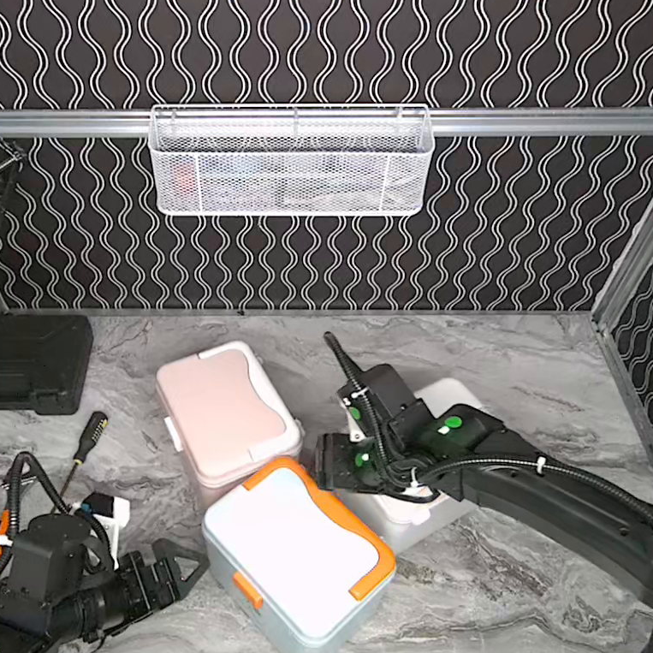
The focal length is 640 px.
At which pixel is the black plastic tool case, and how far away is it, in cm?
(44, 360), 109.3 cm
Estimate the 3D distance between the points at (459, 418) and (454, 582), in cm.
39.9
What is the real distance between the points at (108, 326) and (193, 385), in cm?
36.0
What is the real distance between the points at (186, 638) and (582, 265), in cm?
94.6
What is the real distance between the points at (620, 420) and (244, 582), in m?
0.728
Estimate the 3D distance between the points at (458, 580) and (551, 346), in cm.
51.7
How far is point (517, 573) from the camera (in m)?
0.909
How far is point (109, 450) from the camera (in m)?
1.040
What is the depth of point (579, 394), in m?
1.108
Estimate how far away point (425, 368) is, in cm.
114.6
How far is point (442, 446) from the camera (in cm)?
58.5
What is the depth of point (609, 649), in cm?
84.6
